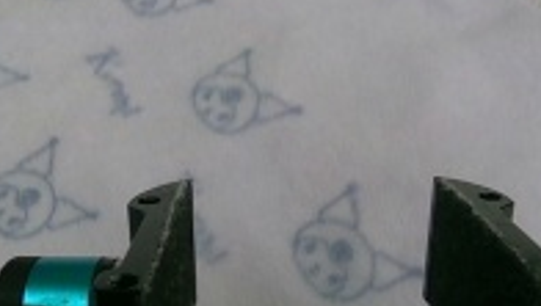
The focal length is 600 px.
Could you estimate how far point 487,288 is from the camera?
0.084 m

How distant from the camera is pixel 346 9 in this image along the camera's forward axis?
0.184 metres

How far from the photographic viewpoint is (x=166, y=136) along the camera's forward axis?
0.521 feet

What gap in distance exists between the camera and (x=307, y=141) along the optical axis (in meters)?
0.156

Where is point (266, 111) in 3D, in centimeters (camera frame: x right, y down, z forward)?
(-0.1, -1.1, 16.2)

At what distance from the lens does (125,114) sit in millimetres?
164

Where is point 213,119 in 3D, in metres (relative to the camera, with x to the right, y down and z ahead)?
(-0.015, -0.009, 0.161)

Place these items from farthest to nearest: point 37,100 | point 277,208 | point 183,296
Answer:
point 37,100, point 277,208, point 183,296

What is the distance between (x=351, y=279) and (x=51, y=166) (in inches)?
3.23

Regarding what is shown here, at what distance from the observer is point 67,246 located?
0.140 m

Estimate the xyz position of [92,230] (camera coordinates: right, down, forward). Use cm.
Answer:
(-4.3, 1.9, 14.3)

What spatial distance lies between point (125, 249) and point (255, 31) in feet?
0.257

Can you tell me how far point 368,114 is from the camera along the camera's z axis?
161mm

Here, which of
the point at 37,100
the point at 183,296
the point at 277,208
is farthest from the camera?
the point at 37,100

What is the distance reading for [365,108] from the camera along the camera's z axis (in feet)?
0.531

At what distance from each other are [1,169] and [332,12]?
10.4cm

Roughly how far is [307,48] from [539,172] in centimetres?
7.0

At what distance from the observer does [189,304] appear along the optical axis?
9.7 centimetres

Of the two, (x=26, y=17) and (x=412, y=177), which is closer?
(x=412, y=177)

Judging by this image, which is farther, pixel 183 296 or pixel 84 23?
pixel 84 23

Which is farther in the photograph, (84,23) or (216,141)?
(84,23)

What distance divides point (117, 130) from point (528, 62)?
11.4 centimetres

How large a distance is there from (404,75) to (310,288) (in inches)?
2.69
